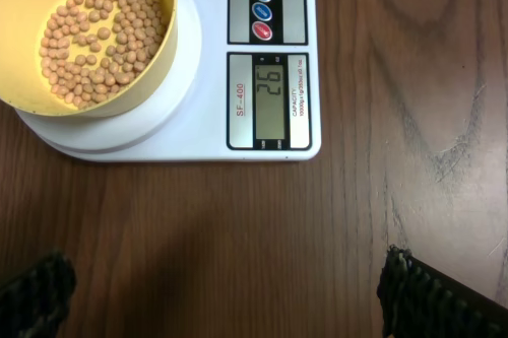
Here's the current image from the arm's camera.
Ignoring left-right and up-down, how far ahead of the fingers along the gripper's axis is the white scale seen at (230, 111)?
5.5 inches from the fingertips.

